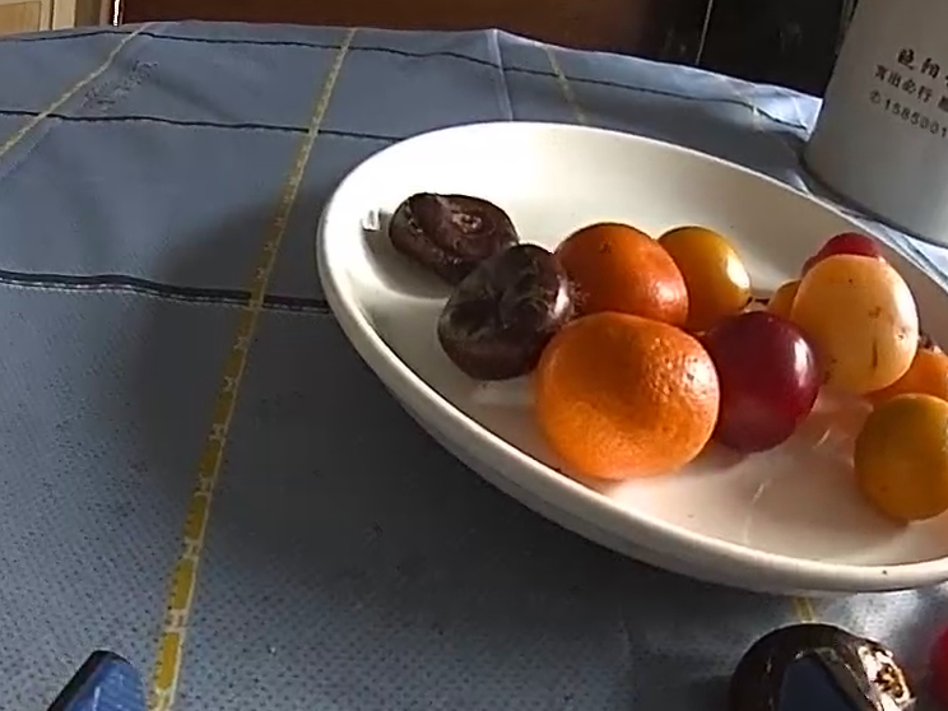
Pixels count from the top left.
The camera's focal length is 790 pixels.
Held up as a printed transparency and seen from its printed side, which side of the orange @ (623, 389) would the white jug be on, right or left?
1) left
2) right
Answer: 2
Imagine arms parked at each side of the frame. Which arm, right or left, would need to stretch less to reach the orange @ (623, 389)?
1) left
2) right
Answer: 2
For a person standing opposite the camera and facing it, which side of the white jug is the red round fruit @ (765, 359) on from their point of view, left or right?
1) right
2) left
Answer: 1
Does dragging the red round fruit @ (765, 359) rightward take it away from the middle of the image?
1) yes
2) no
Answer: 1
